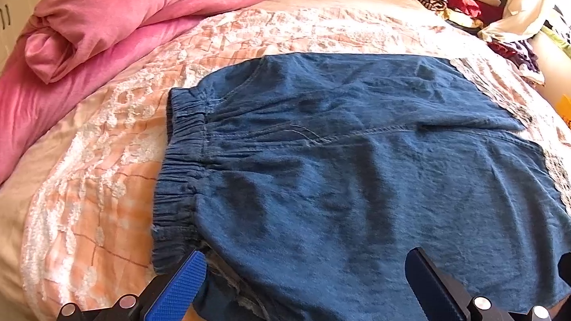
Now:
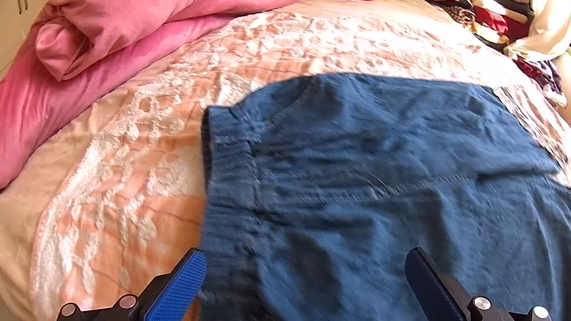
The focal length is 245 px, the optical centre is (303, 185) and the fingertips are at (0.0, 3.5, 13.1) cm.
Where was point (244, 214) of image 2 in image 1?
[193, 165]
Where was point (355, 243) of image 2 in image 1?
[283, 180]
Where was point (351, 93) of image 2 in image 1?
[295, 68]
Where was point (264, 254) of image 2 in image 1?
[204, 191]
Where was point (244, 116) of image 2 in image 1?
[201, 94]
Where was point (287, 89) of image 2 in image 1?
[239, 70]
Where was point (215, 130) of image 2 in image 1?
[177, 107]
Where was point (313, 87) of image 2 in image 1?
[261, 66]
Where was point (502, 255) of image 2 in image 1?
[449, 198]
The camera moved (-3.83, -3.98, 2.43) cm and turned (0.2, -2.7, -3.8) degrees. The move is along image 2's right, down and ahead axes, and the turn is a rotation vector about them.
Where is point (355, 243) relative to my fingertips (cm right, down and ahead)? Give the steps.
In image 1: (283, 180)
Lens distortion: small
Without the rotation = (283, 180) rotated by (-0.2, 2.7, 3.8) degrees = (295, 180)
Shift in y = 180 - 243 = -63 px
Pixels from centre = 180 - 185 = -5 px
Depth = (focal length * move down - pixels from centre * move ahead) / shift = (245 * (-3.98) - (-5) * 2.43) / (-63) = (-975.1 - (-12.15)) / (-63) = -962.95 / (-63) = 15.3 cm
Right of the camera ~ 3.3 cm
Down from the camera ~ 3.8 cm
Offset = (right, down, depth) - fingertips = (3.3, 3.8, 15.3) - (0.0, 3.5, 13.1) = (3.3, 0.3, 2.2) cm
If I closed now, would that point be between the fingertips? no
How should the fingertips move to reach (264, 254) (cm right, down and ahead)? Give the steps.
In image 1: (204, 191)
Lens distortion: small
Without the rotation = (204, 191) rotated by (-0.2, 2.7, 3.8) degrees = (217, 186)
Shift in y = 186 - 254 = -68 px
Pixels from centre = 186 - 185 = 1 px
Depth = (focal length * move down - pixels from centre * move ahead) / shift = (245 * (-3.98) - 1 * 2.43) / (-68) = (-975.1 - 2.43) / (-68) = -977.53 / (-68) = 14.4 cm
Right of the camera ~ -2.4 cm
Down from the camera ~ 4.2 cm
Offset = (right, down, depth) - fingertips = (-2.4, 4.2, 14.4) - (0.0, 3.5, 13.1) = (-2.4, 0.7, 1.3) cm
If I closed now, would that point be between the fingertips? maybe
